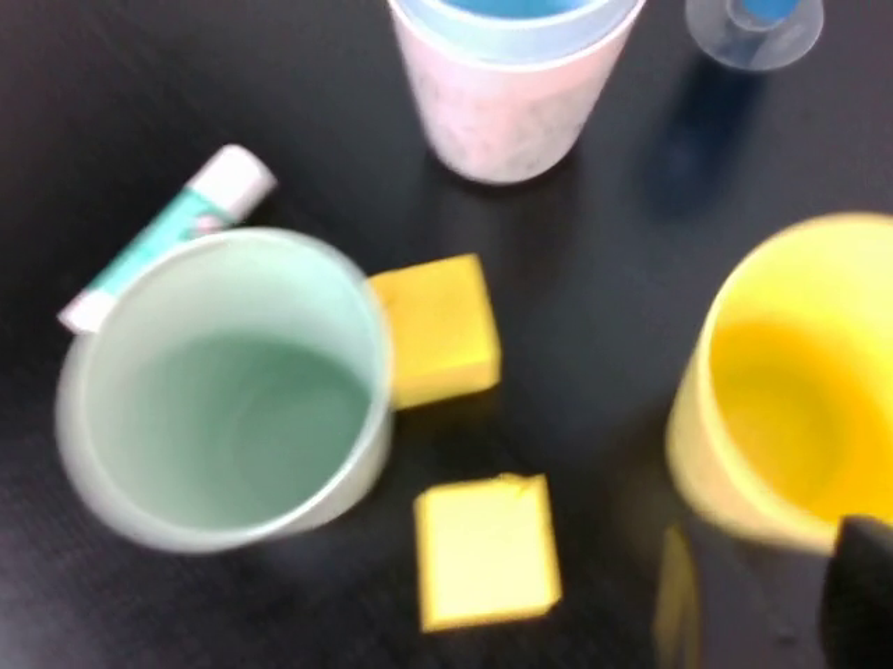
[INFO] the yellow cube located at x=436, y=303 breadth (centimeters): 3
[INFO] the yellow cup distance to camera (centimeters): 30
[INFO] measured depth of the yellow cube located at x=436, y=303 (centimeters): 28
